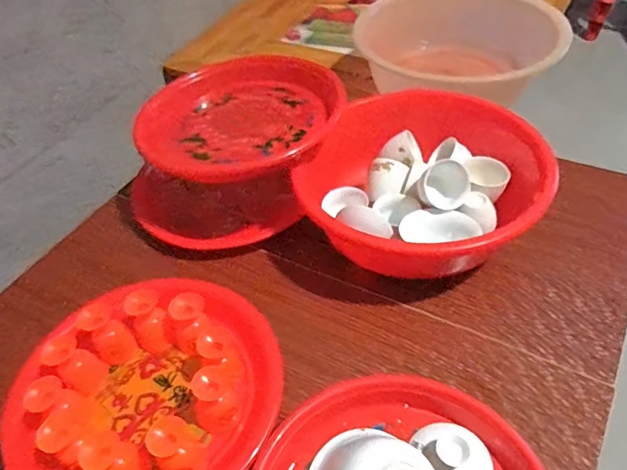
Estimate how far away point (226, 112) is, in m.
0.591
